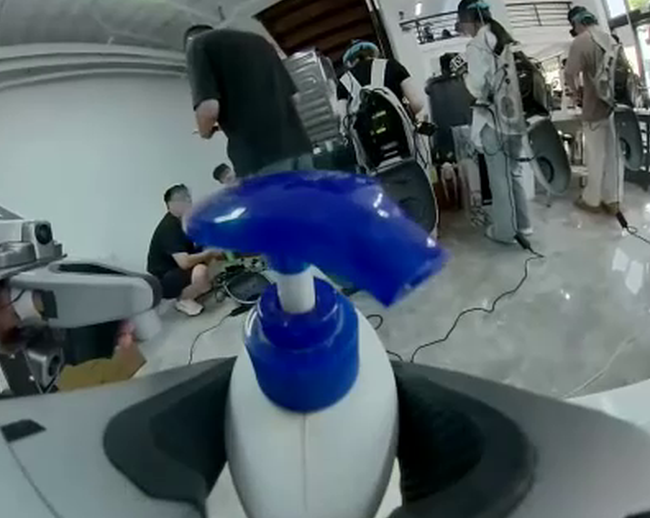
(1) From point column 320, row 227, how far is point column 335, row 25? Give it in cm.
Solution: 373.9
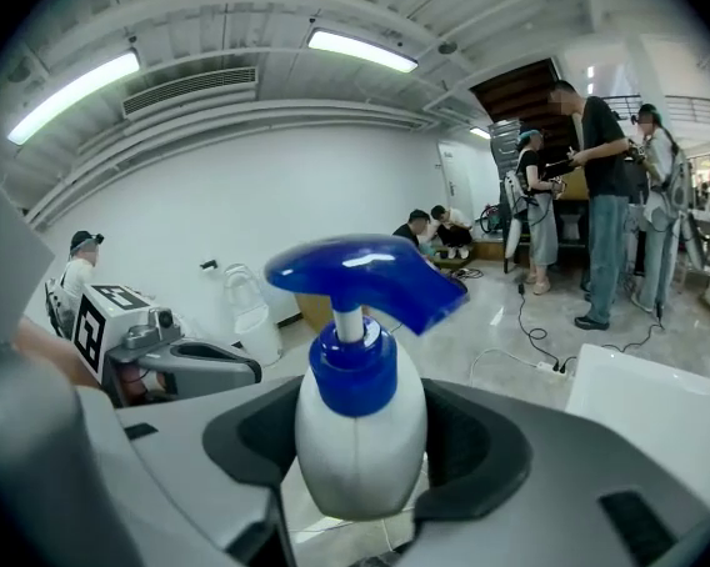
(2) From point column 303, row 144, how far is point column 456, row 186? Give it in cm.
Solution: 355.4
